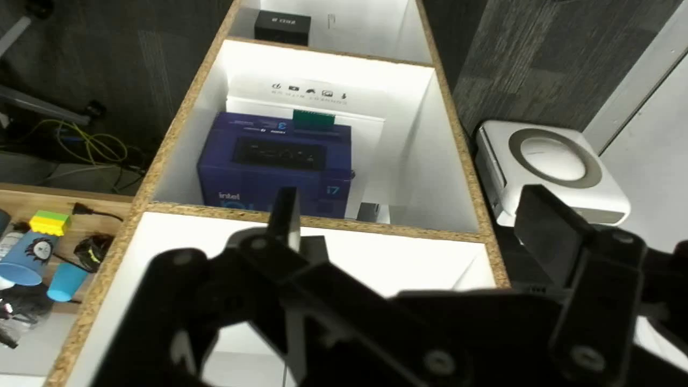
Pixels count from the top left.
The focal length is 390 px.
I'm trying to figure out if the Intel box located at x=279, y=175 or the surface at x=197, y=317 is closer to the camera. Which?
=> the surface at x=197, y=317
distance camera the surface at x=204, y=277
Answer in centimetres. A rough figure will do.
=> It's roughly 10 cm from the lens.
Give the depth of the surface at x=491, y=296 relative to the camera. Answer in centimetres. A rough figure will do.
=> Its depth is about 9 cm.
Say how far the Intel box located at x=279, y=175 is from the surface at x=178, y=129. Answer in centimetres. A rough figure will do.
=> Straight line: 13 cm.
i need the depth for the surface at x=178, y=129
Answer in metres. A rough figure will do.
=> Roughly 0.45 m.
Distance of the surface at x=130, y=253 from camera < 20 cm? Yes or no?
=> no
